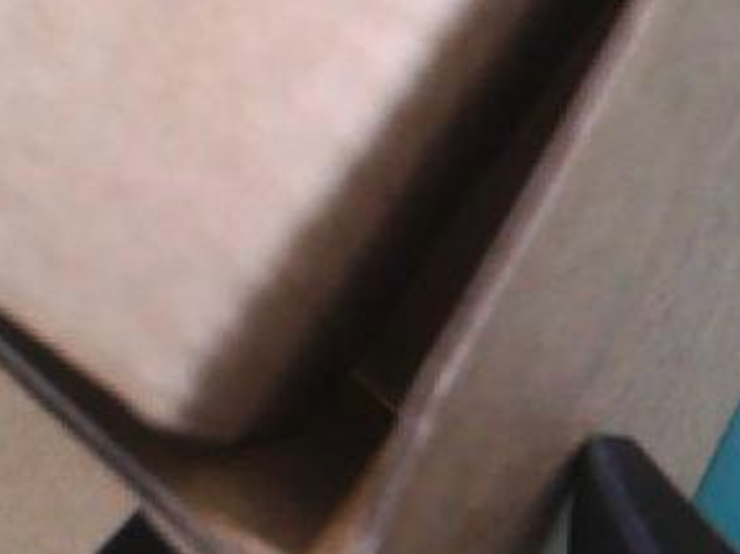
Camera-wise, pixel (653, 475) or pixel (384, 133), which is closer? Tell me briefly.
Pixel (384, 133), by the look of it.
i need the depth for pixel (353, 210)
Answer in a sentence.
I'd estimate 75 mm.
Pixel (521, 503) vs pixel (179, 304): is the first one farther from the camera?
yes
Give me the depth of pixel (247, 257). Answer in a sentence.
Its depth is about 75 mm.
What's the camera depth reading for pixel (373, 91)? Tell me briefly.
Roughly 74 mm.
